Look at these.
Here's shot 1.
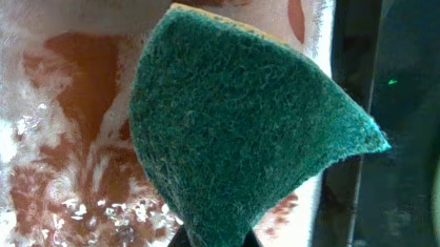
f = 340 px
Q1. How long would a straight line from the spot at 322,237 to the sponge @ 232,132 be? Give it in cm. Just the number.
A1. 13.3

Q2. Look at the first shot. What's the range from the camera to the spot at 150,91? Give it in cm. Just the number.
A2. 8.7

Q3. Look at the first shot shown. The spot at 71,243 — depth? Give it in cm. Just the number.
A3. 16.0

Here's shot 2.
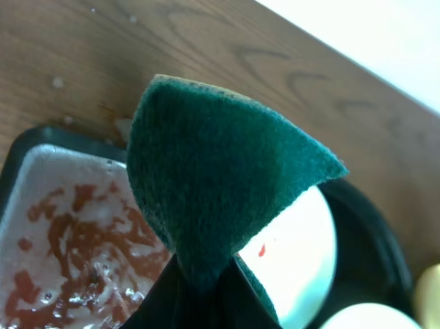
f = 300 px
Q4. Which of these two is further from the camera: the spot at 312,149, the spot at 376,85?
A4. spot at 376,85

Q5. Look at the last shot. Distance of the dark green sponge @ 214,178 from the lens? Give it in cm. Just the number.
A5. 8.1

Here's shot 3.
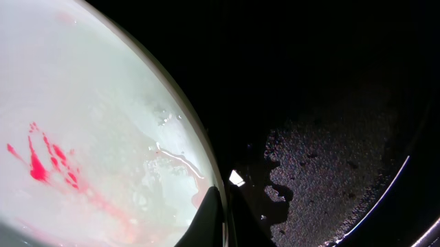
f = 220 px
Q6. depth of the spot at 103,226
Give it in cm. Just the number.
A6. 14.1

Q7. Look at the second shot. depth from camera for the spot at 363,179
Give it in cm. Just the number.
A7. 48.4

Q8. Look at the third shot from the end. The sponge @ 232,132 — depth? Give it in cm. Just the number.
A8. 8.4

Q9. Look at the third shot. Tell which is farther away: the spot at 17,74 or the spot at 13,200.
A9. spot at 13,200

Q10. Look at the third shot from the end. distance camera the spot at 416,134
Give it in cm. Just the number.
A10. 22.2

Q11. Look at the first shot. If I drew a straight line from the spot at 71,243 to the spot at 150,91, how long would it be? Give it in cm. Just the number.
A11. 11.1

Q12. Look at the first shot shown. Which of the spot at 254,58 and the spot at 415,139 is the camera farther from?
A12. spot at 415,139

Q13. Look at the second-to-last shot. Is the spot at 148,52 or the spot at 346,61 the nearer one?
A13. spot at 148,52

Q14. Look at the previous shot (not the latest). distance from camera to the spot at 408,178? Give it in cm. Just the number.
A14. 54.9

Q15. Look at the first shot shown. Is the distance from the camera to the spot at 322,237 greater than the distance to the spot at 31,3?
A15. Yep

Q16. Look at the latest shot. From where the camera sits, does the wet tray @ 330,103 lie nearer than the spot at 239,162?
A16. Yep

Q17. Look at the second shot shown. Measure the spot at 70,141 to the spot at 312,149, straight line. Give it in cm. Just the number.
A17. 23.4

